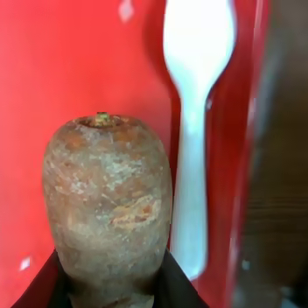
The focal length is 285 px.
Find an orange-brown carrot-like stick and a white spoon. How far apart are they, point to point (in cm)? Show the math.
Orange-brown carrot-like stick: at (107, 192), depth ≈ 6.2 cm
White spoon: at (194, 131), depth ≈ 13.5 cm
Gap in the image plane ≈ 4.5 cm
Depth gap = 13.5 - 6.2 = 7.3 cm
Distance = √(gap in the image plane² + depth gap²) = √(4.5² + 7.3²) = 8.6 cm
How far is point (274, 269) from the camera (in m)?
0.177
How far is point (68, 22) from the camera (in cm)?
12.1
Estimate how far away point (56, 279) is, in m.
0.068
